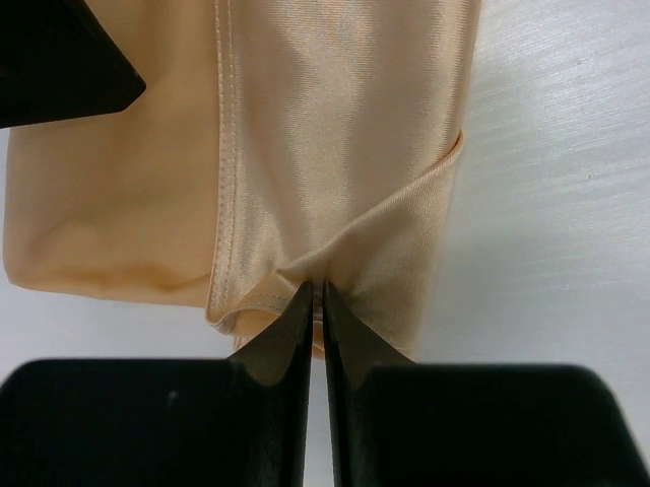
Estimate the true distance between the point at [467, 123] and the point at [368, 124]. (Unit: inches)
The direct distance between the point at [467, 123] and the point at [368, 124] works out to 1.2 inches.
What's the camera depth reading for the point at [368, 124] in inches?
The range from the camera to the point at [368, 124] is 5.1 inches.
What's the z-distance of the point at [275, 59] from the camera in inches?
The point at [275, 59] lies at roughly 5.2 inches from the camera.
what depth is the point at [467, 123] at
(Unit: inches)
The estimated depth of the point at [467, 123] from the camera is 4.8 inches.
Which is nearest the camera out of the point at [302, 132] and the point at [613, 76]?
In the comparison between the point at [302, 132] and the point at [613, 76], the closer to the camera is the point at [613, 76].
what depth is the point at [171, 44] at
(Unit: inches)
In camera coordinates, the point at [171, 44] has a depth of 5.6 inches.
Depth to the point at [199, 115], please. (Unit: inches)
The camera sees the point at [199, 115] at a depth of 5.8 inches.
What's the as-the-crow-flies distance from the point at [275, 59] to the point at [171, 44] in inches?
The point at [275, 59] and the point at [171, 44] sit about 1.7 inches from each other.
